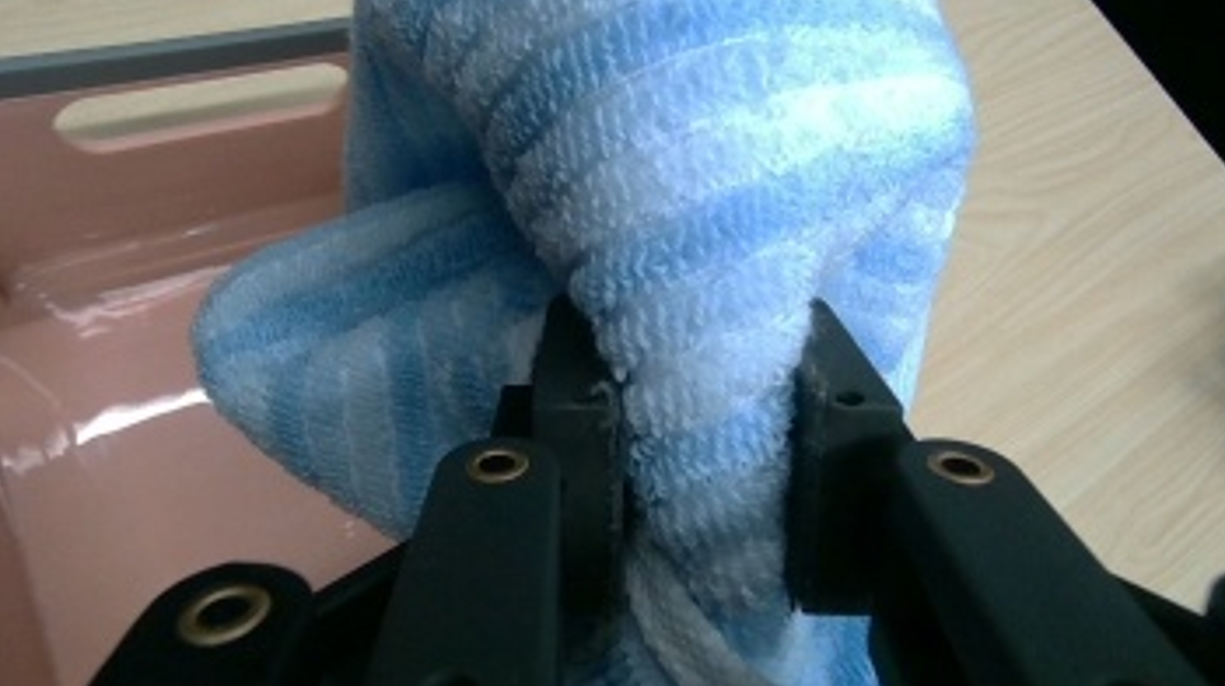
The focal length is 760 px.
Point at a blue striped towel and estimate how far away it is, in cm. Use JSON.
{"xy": [663, 141], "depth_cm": 8.0}
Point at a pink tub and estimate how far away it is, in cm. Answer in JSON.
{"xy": [33, 386], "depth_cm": 24.4}
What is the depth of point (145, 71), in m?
0.21
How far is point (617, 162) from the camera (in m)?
0.08
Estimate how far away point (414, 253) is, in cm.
11.3
